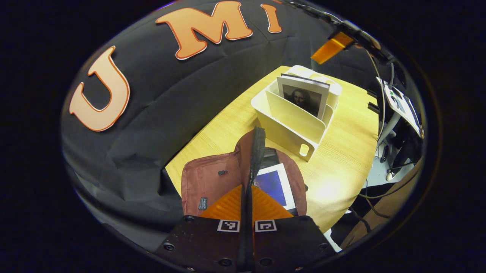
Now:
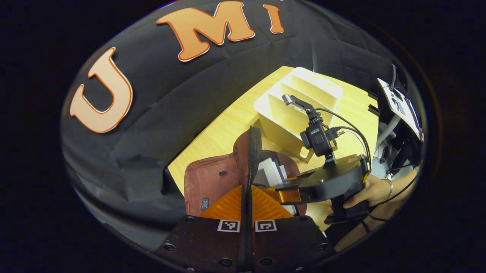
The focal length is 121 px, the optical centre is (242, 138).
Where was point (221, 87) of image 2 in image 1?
[219, 86]
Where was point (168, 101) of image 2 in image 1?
[165, 99]
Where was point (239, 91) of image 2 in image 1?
[237, 90]
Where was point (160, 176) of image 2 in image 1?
[157, 176]
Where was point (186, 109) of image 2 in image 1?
[183, 107]
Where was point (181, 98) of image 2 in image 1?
[178, 97]
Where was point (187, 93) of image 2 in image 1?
[184, 91]
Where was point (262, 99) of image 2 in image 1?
[260, 97]
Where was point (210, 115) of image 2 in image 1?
[208, 114]
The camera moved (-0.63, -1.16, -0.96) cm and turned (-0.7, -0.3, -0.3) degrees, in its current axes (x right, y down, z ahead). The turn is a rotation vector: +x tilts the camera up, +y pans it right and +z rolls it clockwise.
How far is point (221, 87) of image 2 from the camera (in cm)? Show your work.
Match in image 1: (219, 86)
Lens distortion: too large to triangulate
Depth by eye ≈ 52.0 cm
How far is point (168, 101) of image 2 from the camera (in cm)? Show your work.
Match in image 1: (165, 99)
Lens distortion: too large to triangulate
Depth by eye ≈ 35.4 cm
